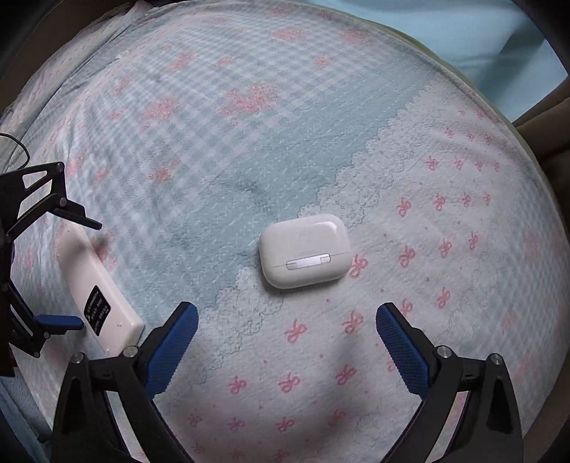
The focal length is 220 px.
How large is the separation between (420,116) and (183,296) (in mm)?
277

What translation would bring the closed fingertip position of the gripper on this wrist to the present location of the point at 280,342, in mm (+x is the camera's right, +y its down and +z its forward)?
(-4, 31, 9)

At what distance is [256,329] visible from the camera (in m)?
0.141

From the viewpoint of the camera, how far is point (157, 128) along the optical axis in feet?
0.586

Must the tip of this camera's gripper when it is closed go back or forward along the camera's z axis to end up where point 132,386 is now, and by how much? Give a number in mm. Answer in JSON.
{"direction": "back", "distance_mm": 83}

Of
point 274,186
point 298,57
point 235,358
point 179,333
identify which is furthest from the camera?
point 298,57

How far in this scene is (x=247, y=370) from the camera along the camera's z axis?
0.135m

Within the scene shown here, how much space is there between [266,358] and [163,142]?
21.1 cm

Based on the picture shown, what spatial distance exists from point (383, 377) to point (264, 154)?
7.68 inches

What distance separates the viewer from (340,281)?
5.67 inches

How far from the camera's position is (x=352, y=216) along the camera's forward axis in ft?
0.499

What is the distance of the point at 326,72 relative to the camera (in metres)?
0.183

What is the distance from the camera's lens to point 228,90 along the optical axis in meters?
0.182

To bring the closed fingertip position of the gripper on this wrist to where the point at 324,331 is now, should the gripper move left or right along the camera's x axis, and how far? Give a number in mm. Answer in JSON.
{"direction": "right", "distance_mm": 25}

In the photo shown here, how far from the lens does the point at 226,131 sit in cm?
17.1

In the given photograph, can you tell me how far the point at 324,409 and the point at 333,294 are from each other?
0.292 feet

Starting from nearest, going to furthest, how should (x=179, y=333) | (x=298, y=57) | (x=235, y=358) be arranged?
(x=179, y=333)
(x=235, y=358)
(x=298, y=57)

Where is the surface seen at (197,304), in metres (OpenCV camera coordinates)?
(-0.064, 0.045, 0.147)

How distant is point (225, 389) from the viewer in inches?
5.21

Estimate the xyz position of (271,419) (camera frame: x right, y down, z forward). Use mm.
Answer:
(-10, 132, 125)

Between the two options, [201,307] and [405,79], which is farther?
[405,79]

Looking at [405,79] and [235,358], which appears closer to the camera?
[235,358]

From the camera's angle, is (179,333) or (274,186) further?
(274,186)

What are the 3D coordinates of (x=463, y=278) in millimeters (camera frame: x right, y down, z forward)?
(148, 30, 136)

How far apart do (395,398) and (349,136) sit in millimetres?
217

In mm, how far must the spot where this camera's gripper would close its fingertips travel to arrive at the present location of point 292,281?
14

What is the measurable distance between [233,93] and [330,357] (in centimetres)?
25.0
